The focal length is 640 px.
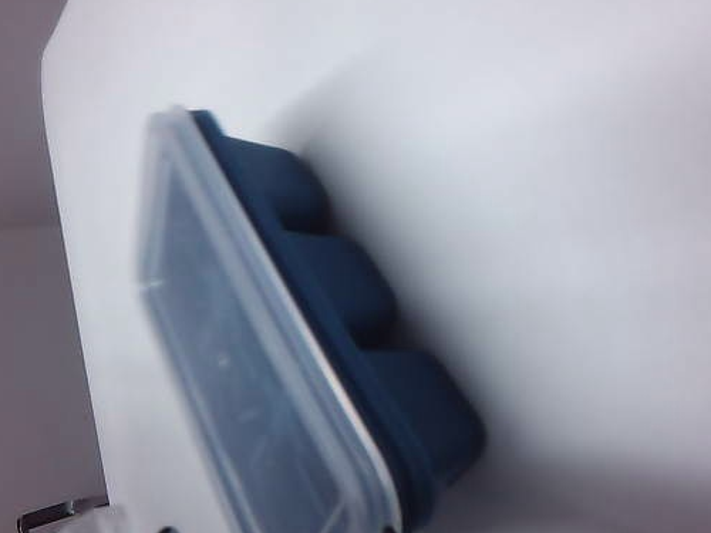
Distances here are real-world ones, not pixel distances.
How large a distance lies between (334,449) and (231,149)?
70mm

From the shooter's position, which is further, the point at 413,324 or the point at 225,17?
the point at 225,17

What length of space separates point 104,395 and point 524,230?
1.373ft

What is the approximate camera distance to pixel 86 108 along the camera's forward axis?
39.4cm

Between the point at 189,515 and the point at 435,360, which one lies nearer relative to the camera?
the point at 435,360

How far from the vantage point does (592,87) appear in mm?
108

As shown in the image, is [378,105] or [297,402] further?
[378,105]

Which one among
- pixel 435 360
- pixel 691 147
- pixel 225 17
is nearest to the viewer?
pixel 691 147

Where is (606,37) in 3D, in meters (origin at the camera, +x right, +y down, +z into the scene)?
(0.040, -0.036, 0.105)

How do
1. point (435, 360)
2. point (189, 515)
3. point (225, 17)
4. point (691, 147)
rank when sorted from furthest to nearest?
point (189, 515) > point (225, 17) > point (435, 360) > point (691, 147)

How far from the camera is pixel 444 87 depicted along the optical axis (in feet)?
0.448

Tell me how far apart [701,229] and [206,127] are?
10.0cm

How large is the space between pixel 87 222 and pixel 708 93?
0.414 m

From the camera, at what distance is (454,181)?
137 mm

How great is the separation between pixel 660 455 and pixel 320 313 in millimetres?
62

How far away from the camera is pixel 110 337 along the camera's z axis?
42.4cm

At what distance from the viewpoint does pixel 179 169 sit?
15.1cm

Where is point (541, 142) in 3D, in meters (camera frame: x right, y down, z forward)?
(0.033, -0.022, 0.118)

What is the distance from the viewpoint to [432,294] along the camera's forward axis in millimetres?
146

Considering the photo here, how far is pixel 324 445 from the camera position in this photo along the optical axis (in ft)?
0.371

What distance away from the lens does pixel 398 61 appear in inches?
5.80

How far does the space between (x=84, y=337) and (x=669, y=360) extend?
0.476 meters

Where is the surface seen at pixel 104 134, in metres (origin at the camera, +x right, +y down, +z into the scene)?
(-0.142, -0.075, 0.366)
